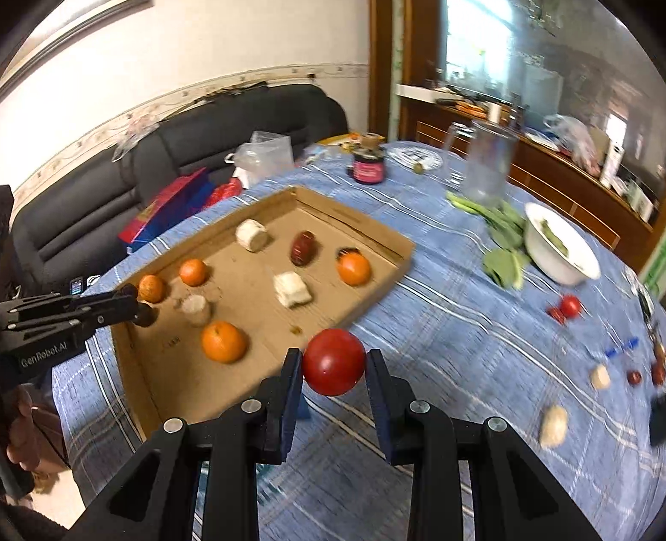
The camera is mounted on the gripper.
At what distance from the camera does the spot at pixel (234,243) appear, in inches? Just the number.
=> 12.9
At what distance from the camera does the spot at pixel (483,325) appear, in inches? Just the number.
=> 9.1
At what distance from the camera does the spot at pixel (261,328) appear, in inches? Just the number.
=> 9.2
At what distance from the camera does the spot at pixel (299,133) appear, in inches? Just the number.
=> 44.7
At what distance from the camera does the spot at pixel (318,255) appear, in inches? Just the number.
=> 12.0
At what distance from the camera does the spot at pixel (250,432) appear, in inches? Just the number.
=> 2.6
